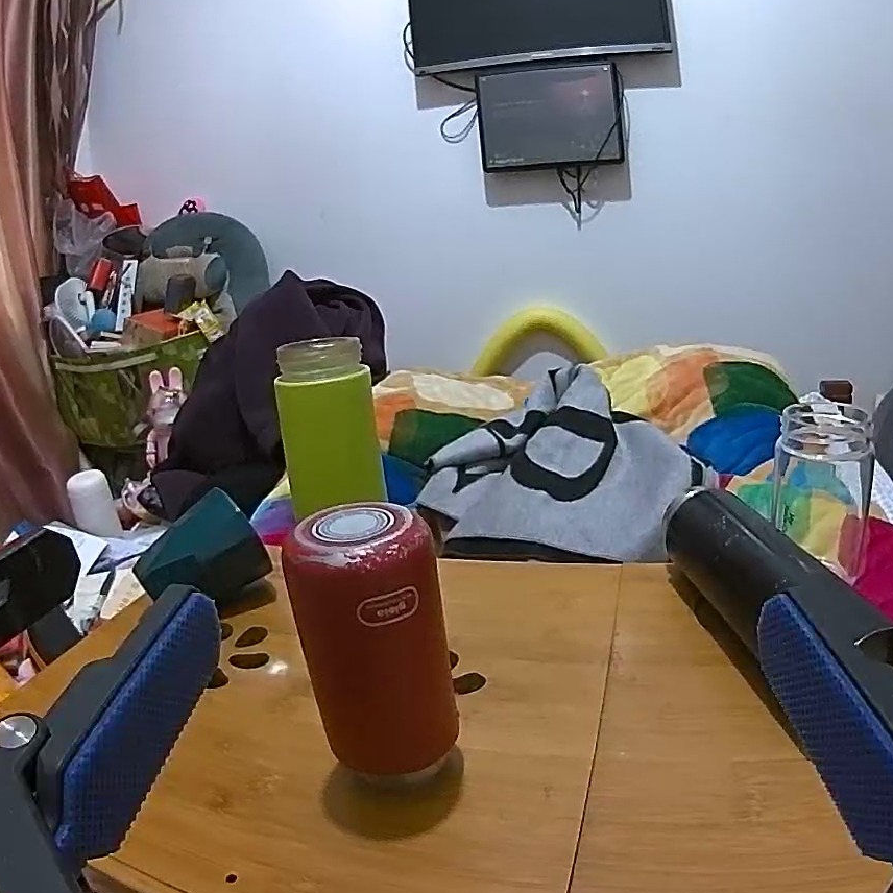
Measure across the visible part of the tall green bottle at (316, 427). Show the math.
True span ~ 5.8 cm
Opposite edges: (282, 433), (373, 418)
Apparent span = sqrt((373 - 282)**2 + (433 - 418)**2) = 92 px
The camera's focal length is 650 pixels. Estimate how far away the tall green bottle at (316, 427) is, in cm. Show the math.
Distance from the camera = focal length * true span / apparent span = 650 * 5.8 / 92 = 41.0 cm
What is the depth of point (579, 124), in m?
1.64
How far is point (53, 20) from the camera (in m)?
1.62
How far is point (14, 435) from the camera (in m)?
1.61
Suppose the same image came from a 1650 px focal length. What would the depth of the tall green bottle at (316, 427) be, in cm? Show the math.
Distance from the camera = focal length * true span / apparent span = 1650 * 5.8 / 92 = 104.0 cm
